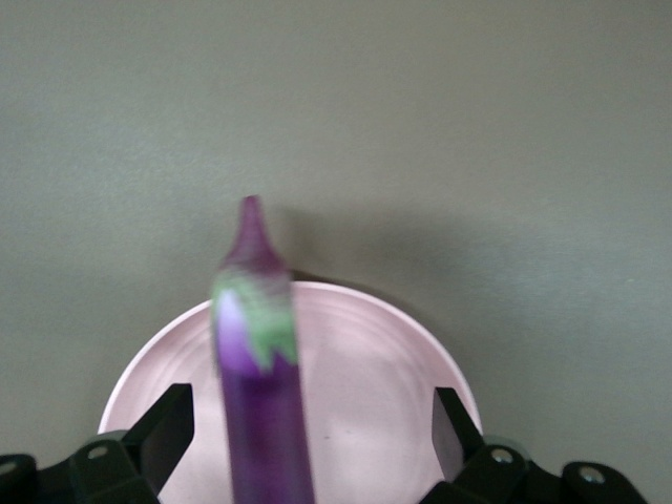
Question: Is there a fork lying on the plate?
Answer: No, there isn't

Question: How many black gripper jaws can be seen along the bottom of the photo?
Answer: Two jaws

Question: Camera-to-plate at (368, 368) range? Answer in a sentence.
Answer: It's about 22.2cm away.

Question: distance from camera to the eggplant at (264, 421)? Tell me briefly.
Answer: Roughly 15.9cm.

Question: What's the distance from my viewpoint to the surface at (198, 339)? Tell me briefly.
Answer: 20.8cm.

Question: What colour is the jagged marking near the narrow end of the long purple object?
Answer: Green

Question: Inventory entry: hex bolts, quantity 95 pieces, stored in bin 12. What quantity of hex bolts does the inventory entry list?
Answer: 95 pieces

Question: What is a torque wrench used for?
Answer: It is used to tighten a bolt or nut to a set amount of torque.

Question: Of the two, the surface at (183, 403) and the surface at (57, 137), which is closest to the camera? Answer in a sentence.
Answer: That would be the surface at (183, 403).

